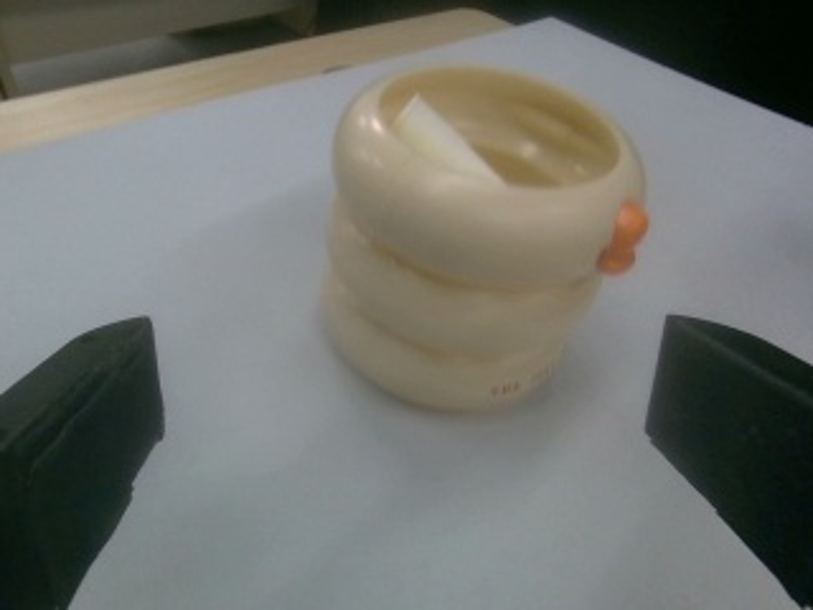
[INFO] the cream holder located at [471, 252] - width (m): 0.093
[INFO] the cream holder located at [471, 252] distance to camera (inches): 6.1
